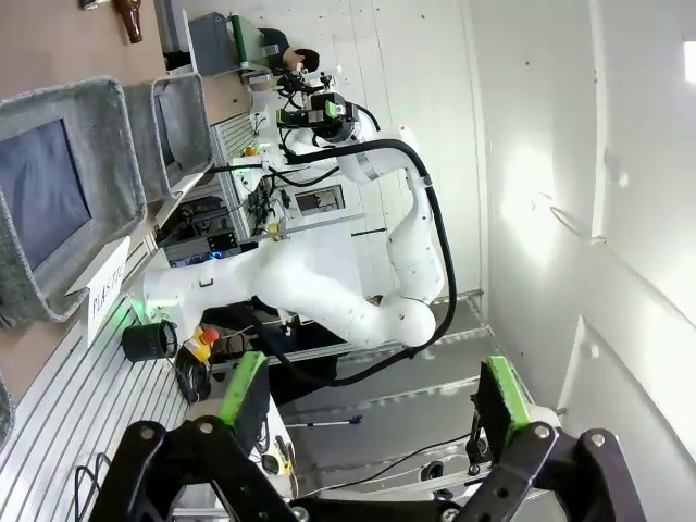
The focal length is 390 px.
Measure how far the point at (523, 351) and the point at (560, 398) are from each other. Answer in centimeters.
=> 69.6 cm
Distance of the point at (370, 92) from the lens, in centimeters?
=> 328.8 cm
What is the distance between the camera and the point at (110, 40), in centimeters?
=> 56.1 cm
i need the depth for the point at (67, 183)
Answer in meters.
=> 0.443 m
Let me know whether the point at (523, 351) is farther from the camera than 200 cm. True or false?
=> true
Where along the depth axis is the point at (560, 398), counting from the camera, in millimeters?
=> 3020 mm
